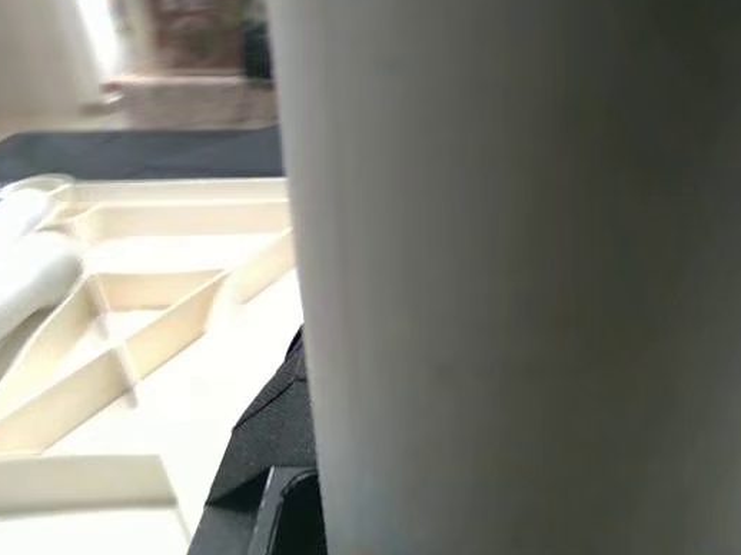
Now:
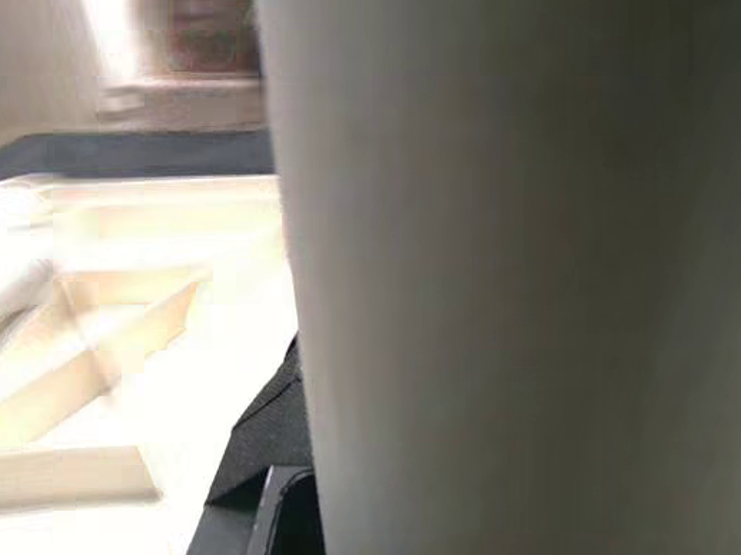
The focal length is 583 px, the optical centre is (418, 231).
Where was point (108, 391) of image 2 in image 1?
[128, 392]
